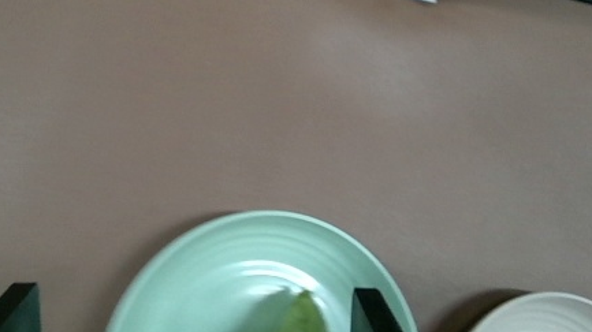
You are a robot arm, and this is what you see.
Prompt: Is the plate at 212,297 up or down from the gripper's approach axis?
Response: down

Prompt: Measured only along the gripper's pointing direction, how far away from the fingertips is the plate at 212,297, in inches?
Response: 6.0

